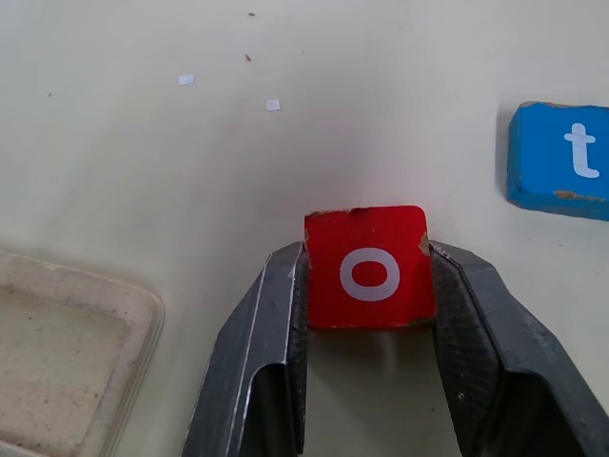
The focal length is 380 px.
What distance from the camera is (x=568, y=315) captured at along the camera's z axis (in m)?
0.094

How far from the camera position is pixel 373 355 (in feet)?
0.302

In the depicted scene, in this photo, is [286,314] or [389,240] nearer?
[286,314]

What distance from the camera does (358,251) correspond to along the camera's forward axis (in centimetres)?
10.2

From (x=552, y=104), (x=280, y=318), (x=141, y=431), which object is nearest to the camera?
(x=280, y=318)

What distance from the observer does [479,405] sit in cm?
6.4

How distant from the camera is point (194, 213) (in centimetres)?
11.5

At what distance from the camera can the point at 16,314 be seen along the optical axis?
101 millimetres

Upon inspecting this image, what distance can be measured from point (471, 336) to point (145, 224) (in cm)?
9.5

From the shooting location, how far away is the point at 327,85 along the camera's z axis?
0.441 ft

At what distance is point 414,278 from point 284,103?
0.249ft

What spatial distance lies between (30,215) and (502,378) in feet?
0.450

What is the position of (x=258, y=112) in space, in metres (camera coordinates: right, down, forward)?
(-0.015, -0.041, 0.131)

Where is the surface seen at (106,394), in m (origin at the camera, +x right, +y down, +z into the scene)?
(-0.047, 0.041, 0.091)

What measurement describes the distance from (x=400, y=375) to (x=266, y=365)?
43mm

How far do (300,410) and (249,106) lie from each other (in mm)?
101

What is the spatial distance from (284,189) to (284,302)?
0.048 m

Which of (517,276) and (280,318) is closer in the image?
(280,318)

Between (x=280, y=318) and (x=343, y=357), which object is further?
(x=343, y=357)

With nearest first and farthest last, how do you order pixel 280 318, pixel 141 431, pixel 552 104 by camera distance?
pixel 280 318
pixel 141 431
pixel 552 104

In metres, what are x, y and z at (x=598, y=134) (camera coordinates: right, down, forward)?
(0.087, -0.027, 0.108)

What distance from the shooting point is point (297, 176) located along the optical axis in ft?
0.380

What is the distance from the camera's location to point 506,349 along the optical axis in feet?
0.199
